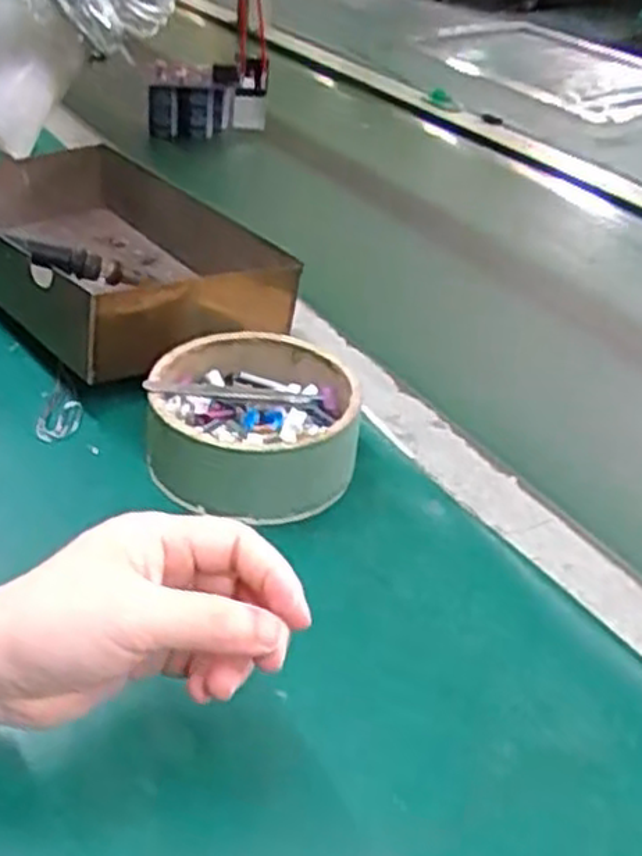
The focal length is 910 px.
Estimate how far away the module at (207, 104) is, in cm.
106.6
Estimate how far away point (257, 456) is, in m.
0.509
